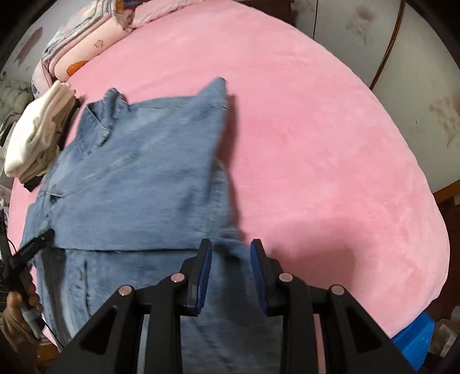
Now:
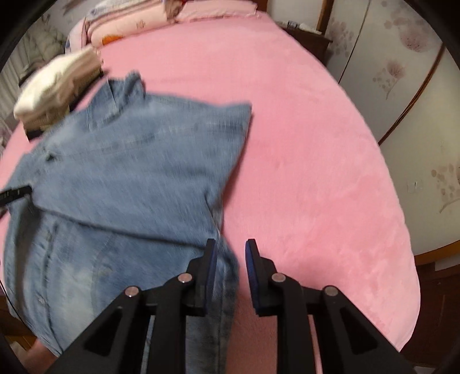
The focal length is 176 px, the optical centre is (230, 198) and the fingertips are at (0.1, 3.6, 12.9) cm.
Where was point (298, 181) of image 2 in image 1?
[310, 148]
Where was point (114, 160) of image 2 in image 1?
[109, 183]
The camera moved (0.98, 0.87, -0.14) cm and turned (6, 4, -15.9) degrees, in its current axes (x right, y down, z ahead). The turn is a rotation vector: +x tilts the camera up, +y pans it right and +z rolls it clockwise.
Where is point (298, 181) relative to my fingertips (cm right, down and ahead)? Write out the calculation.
In image 1: (310, 148)
Lens distortion: too large to triangulate
Depth by eye: about 20.4 cm
Right of the camera: about 8.3 cm
Down from the camera: about -2.1 cm
Offset = (right, down, depth) - fingertips = (8.3, -2.1, 20.4) - (0.1, 3.6, 12.9) = (8.2, -5.7, 7.5) cm
Between the fingers? no
